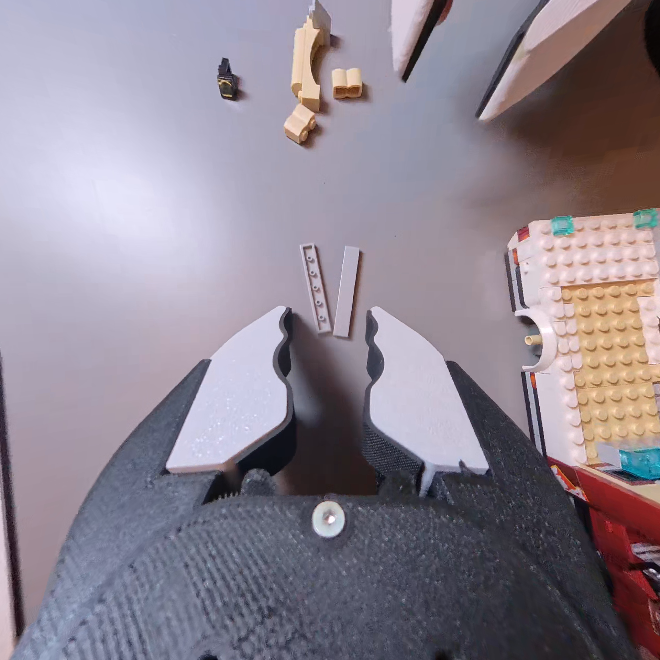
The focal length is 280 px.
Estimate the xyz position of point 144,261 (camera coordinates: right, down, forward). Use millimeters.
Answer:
(-98, -36, 146)

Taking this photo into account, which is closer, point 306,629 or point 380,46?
point 306,629

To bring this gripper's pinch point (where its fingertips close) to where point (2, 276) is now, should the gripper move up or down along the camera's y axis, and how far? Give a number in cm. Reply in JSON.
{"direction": "up", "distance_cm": 1.8}

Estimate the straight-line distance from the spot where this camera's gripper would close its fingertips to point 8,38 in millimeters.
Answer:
232

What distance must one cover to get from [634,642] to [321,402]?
157mm

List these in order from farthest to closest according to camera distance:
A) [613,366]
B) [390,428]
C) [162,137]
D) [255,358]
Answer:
1. [162,137]
2. [613,366]
3. [255,358]
4. [390,428]

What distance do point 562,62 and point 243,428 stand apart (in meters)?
0.143

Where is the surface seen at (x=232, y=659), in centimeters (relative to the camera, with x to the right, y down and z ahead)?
(-1.3, 4.3, 3.6)

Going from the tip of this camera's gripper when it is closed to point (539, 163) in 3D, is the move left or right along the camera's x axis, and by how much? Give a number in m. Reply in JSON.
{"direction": "right", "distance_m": 0.120}

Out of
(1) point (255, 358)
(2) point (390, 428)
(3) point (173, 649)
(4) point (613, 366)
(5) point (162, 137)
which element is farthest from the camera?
(5) point (162, 137)

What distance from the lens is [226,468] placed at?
6.2 cm

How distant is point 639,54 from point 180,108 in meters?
0.271

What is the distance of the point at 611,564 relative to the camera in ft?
0.378

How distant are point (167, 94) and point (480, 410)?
21.5 cm

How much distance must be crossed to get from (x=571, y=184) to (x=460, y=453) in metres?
0.180

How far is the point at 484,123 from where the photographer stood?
0.159 metres

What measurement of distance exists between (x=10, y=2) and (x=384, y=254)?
250mm

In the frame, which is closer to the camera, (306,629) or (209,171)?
(306,629)

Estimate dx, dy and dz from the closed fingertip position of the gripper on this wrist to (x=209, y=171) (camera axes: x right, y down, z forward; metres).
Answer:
(-0.065, -0.077, 0.007)

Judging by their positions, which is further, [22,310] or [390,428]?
[22,310]

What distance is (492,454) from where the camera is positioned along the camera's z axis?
0.065m

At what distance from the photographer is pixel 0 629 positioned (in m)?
0.127

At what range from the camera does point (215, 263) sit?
147 mm

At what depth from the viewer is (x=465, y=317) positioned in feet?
0.492

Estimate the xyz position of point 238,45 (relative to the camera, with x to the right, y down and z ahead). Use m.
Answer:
(-0.052, -0.161, 0.157)

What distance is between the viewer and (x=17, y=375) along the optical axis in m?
0.139

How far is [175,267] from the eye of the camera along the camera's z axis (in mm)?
146
